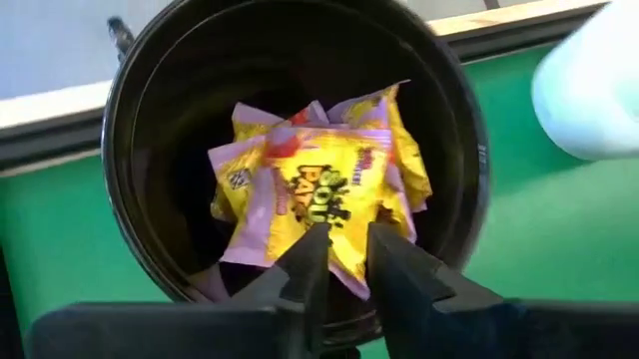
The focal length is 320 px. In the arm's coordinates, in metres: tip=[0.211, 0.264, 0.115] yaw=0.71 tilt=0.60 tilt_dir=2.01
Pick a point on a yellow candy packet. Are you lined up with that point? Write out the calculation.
Yellow candy packet: at (319, 189)
Going straight down, the gripper lands at: (338, 241)
Offset right in the image ≈ -0.006 m
Offset up in the image ≈ 0.022 m
Image right, in the arm's axes = (cos(yaw), sin(yaw)) = (cos(0.71), sin(0.71)) = (0.758, 0.652)
Image up, in the arm's axes = (-sin(yaw), cos(yaw)) = (-0.652, 0.758)
Move = offset right × image right + offset up × image up = -0.006 × (0.758, 0.652) + 0.022 × (-0.652, 0.758) = (-0.019, 0.013) m
Goal = tip + move = (0.211, 0.264) + (-0.019, 0.013) = (0.192, 0.277) m
Distance to move = √((-0.019)² + 0.013²) = 0.023 m
Lined up (within 0.02 m)? 0.023 ≥ 0.02, so no
